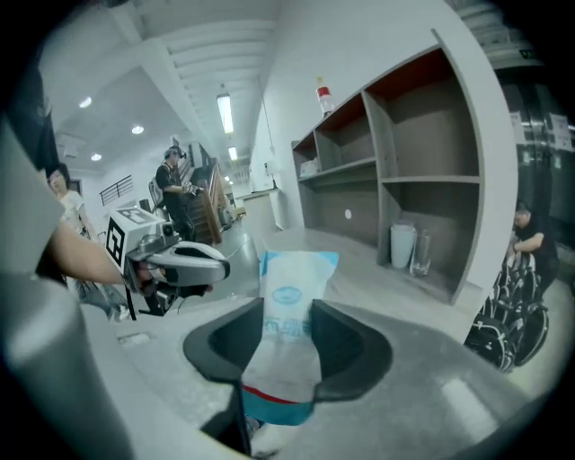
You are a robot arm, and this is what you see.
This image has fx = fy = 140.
Query: camera to the spot at (384, 285) distance pls
I need it in centimeters. Digits only.
Result: 31.8
Query: So how far away from us is the spot at (379, 160) in this picture in centimeters? Digits only.
Result: 31.2
Query: how far away is the spot at (382, 282) from the camera in this shot
I need it in centimeters. Digits only.
Result: 33.0
Query: Is the distance from the camera to the spot at (390, 276) smaller than the distance from the camera to the spot at (374, 235)? Answer yes or no.
Result: yes
Query: What's the distance from my viewpoint to the spot at (239, 278) in centimeters? Digits only.
Result: 128.8
